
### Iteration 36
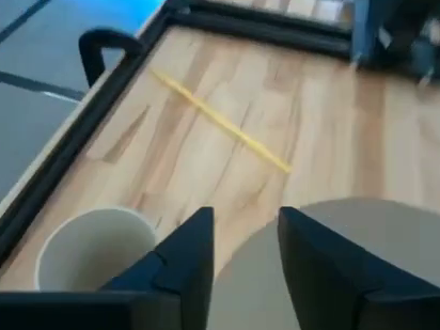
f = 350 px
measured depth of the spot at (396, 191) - 405 mm

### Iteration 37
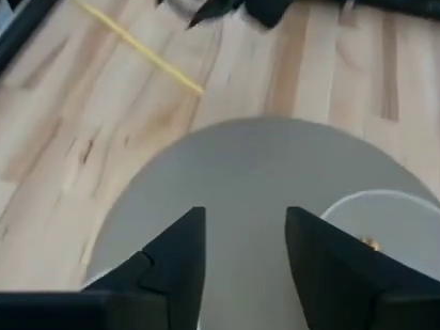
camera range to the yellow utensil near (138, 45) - 464 mm
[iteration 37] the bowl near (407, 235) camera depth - 304 mm
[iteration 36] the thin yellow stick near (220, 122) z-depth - 460 mm

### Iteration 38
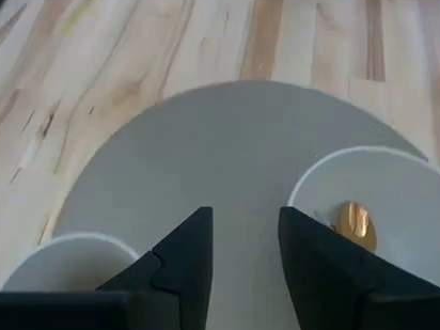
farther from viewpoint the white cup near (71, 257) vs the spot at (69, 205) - the spot at (69, 205)
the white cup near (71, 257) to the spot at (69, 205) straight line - 127 mm
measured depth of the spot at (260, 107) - 370 mm
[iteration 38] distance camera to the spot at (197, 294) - 76 mm
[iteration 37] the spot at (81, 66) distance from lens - 441 mm

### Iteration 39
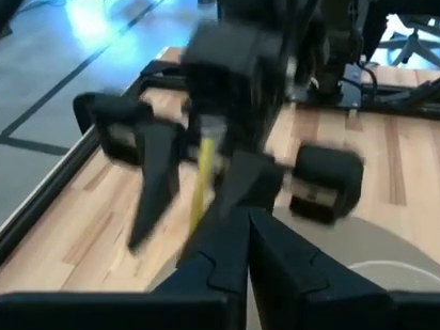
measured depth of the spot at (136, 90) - 712 mm
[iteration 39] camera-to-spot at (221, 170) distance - 219 mm

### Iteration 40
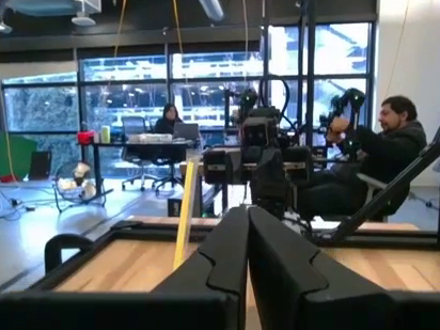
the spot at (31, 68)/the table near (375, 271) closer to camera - the table near (375, 271)
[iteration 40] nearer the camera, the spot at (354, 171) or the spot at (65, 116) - the spot at (354, 171)
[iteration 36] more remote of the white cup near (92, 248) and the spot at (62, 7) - the spot at (62, 7)
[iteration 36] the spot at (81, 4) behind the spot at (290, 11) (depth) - 1635 mm
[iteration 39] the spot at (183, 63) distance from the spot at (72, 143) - 1992 mm
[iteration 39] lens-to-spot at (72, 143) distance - 2011 mm
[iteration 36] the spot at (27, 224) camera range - 357 mm
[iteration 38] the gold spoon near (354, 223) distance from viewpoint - 286 mm
